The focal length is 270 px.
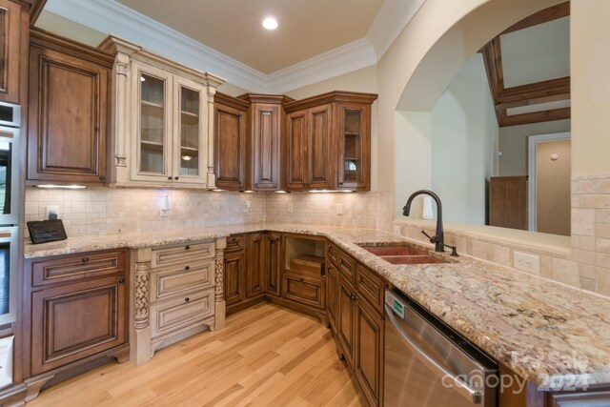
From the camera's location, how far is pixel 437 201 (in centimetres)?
170

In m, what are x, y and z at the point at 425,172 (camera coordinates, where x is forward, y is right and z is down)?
(2.62, 1.19, -0.30)

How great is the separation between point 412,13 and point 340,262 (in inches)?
83.0

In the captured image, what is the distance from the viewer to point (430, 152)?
263 cm

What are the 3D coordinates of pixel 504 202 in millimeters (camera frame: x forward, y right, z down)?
(3506, 2631, -13)

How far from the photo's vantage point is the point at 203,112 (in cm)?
273

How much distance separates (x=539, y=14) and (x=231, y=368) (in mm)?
3831

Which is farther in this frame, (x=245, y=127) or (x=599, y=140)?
(x=245, y=127)

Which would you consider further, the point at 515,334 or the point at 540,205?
the point at 540,205

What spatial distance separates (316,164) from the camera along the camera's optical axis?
3.07 metres

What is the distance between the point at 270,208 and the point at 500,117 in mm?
4570

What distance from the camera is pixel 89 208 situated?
2.29 metres

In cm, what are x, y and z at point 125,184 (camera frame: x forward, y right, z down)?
(219, -148, -16)

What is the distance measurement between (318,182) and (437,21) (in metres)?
1.75

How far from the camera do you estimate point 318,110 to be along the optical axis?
3041 millimetres

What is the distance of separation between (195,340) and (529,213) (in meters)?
5.41

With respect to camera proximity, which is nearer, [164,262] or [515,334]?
[515,334]

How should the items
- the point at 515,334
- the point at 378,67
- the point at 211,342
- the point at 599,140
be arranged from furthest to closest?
the point at 378,67 > the point at 211,342 > the point at 599,140 > the point at 515,334

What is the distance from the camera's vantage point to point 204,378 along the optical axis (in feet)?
6.23

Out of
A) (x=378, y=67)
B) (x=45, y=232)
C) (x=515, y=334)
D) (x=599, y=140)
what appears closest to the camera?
(x=515, y=334)

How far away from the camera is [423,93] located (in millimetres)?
2398

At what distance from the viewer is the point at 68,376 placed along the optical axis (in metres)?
1.89

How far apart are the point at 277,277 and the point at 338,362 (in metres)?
1.20
